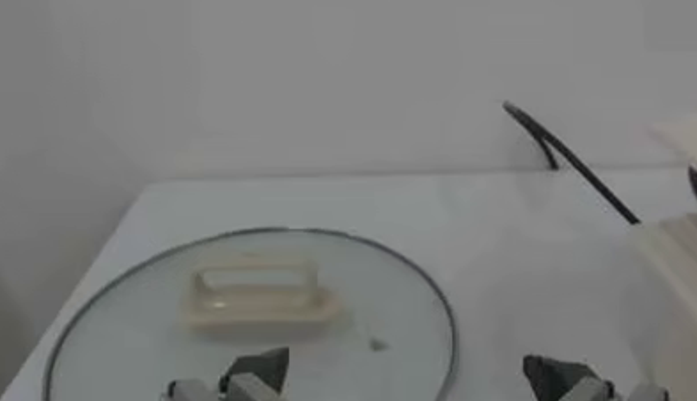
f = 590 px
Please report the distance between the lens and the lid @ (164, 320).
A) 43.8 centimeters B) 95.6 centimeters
A)

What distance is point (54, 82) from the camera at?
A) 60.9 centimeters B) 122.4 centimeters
A)

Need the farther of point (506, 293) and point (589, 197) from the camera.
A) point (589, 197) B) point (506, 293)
A)

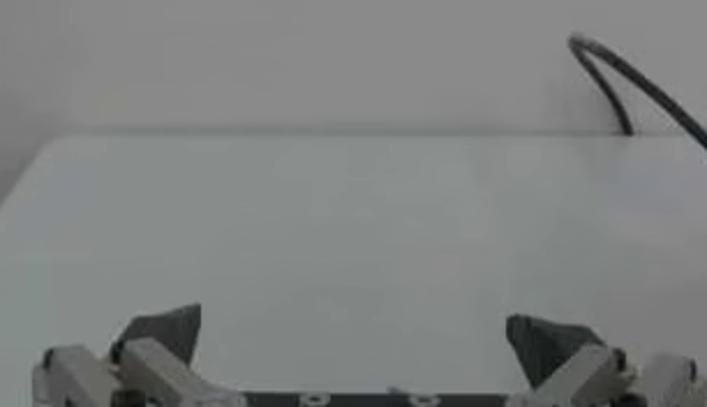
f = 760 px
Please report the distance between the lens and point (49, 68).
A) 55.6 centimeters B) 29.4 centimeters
A)

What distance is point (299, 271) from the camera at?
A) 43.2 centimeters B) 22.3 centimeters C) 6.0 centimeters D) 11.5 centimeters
A)

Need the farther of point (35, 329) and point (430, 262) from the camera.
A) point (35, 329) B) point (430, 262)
B)

